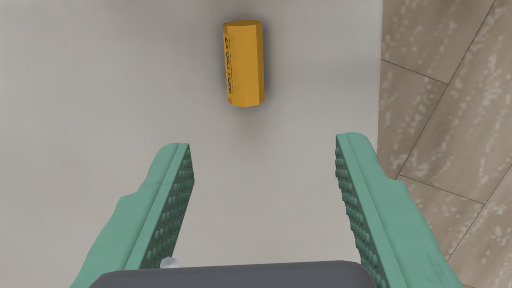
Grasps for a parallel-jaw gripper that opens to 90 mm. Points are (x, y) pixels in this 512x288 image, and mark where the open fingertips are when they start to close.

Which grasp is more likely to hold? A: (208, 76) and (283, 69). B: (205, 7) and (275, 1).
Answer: A

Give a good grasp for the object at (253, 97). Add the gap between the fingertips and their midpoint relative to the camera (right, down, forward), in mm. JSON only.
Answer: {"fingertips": [[211, 61], [278, 60]], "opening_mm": 49, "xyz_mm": [-8, -60, 328]}

